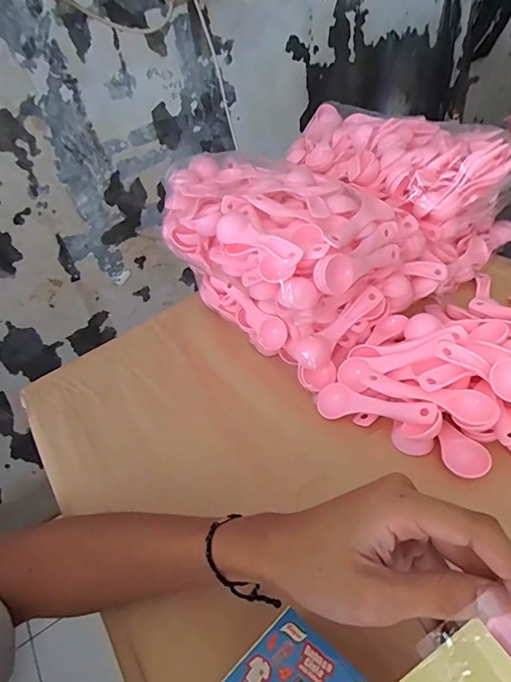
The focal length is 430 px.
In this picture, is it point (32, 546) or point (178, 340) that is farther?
point (178, 340)

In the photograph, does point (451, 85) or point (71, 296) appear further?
point (451, 85)

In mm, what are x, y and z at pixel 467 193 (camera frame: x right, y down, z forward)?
(239, -166, 484)

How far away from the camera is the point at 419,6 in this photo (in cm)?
119.8

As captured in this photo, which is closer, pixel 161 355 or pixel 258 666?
pixel 258 666

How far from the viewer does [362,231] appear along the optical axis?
424 millimetres

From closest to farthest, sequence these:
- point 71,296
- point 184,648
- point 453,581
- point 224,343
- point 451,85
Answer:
point 453,581
point 184,648
point 224,343
point 71,296
point 451,85

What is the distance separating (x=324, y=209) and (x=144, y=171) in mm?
719

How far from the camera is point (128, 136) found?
949 millimetres

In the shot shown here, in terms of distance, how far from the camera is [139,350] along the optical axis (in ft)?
1.749

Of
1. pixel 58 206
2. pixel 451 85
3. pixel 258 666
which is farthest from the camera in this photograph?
pixel 451 85

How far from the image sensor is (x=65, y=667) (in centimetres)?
110.6

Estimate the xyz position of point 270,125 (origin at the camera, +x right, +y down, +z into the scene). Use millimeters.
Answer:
(40, -559, 1119)

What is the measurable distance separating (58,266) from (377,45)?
103.4cm

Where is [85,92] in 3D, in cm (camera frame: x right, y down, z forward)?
(-34.0, -49.7, 86.0)

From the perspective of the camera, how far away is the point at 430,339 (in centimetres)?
40.9

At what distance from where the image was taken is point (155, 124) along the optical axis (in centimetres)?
96.8

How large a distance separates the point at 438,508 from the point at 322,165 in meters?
0.487

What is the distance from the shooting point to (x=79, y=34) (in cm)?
82.6

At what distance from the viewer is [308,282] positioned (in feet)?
1.318

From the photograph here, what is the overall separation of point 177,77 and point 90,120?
0.217m

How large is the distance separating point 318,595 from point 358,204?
354mm
